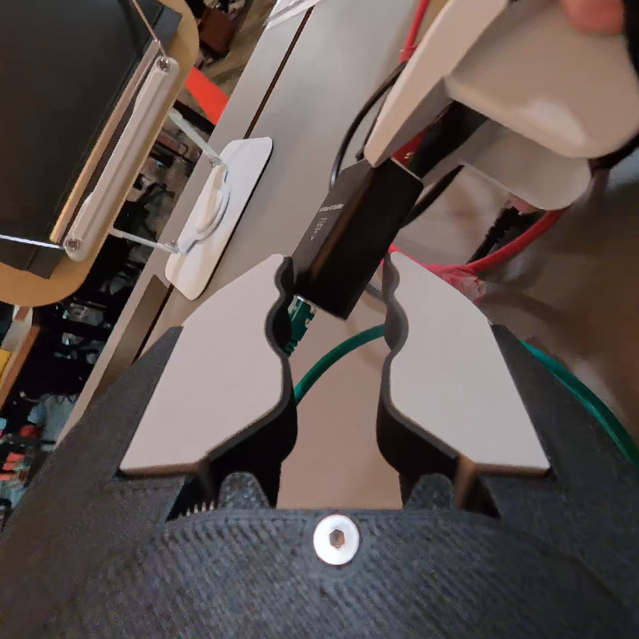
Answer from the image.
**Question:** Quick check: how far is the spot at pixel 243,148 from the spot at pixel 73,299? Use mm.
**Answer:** Around 1795mm.

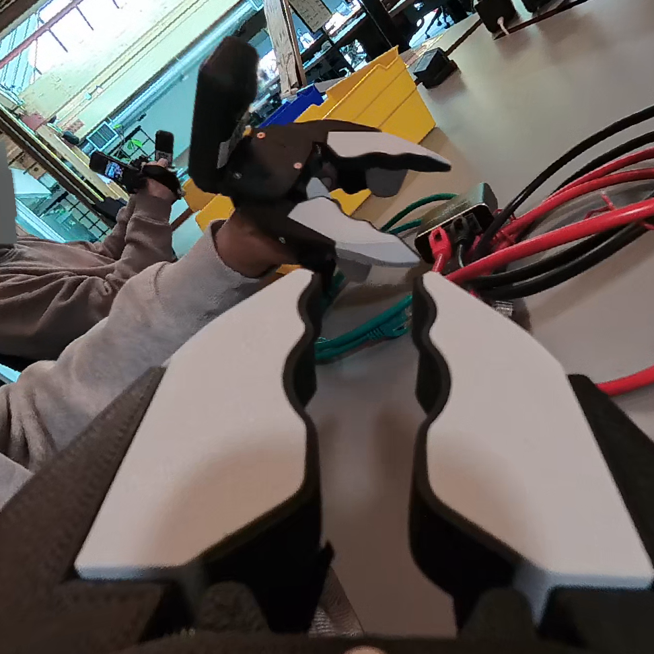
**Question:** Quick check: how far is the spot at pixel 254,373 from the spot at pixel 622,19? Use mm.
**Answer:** Around 576mm.

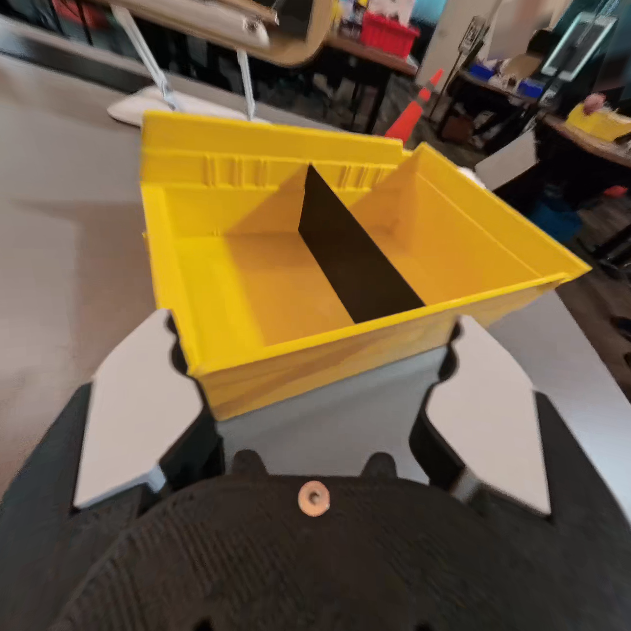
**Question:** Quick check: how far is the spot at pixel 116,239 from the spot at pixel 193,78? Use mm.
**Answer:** Around 2213mm.

